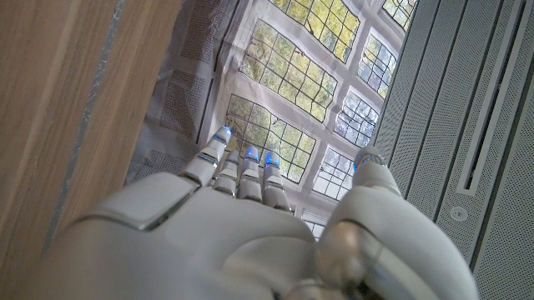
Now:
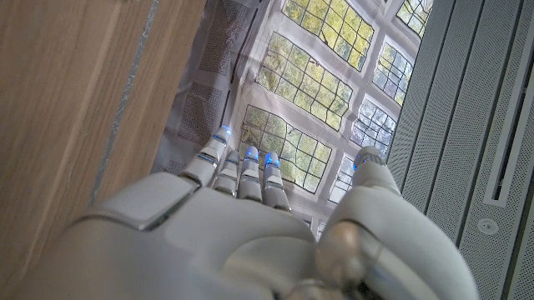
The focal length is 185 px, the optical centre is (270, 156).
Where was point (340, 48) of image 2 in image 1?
[325, 39]
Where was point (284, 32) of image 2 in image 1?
[269, 19]
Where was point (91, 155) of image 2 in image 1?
[60, 144]
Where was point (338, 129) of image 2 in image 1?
[322, 121]
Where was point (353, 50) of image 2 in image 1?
[338, 41]
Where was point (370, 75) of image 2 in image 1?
[355, 67]
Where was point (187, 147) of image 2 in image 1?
[169, 136]
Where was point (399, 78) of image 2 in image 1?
[383, 71]
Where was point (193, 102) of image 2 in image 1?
[175, 90]
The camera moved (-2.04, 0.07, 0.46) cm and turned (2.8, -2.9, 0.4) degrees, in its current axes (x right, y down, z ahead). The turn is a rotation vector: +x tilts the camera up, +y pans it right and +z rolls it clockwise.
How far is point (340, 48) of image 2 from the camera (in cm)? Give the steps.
In image 1: (325, 39)
Lens distortion: small, but non-square pixels can throw off triangulation
Estimated depth: about 64.4 cm
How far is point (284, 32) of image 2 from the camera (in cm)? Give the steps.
In image 1: (269, 19)
Lens distortion: small, but non-square pixels can throw off triangulation
Estimated depth: about 57.2 cm
